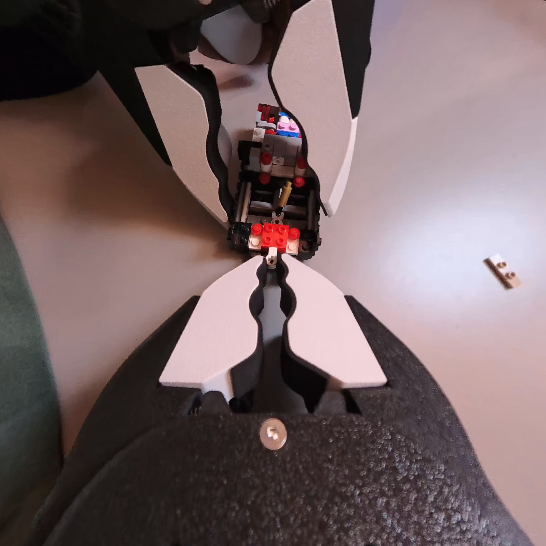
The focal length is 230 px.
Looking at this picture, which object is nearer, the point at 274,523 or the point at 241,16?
the point at 274,523

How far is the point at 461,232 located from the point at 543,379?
10.1 cm

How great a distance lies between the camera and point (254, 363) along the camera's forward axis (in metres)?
0.07

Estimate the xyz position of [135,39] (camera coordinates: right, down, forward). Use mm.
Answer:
(-52, -89, 87)

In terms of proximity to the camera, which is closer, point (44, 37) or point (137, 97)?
point (137, 97)

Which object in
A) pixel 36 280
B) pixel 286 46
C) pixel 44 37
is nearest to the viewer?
pixel 286 46

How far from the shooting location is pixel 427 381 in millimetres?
64

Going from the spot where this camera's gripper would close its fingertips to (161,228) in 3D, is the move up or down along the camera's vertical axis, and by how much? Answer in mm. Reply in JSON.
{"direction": "up", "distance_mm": 24}

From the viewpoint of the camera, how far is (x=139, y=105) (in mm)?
102

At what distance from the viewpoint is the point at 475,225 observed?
6.53 inches

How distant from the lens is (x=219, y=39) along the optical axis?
0.11 metres

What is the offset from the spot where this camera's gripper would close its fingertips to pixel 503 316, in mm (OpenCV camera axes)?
(150, 36, 4)

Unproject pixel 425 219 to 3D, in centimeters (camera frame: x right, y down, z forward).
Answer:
(11.2, -3.9, 16.8)

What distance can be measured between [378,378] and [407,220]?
14.1 cm

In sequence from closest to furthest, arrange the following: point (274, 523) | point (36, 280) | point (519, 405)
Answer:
point (274, 523) < point (519, 405) < point (36, 280)

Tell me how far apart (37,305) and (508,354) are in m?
0.30

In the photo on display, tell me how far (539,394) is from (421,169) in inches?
6.48

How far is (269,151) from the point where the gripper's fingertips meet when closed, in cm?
7.2

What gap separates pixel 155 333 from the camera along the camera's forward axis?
0.258 ft

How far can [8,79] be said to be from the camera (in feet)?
0.62

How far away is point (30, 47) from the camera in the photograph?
0.622 feet

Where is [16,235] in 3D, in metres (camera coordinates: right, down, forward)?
(-0.185, -0.027, 0.166)

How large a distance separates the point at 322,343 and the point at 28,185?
24.6 cm

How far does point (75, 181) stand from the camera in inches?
7.00

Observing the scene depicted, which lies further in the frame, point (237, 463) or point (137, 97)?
point (137, 97)

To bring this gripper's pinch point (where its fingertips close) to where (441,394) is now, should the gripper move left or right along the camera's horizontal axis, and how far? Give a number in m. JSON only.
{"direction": "right", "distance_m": 0.045}

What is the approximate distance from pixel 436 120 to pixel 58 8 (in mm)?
337
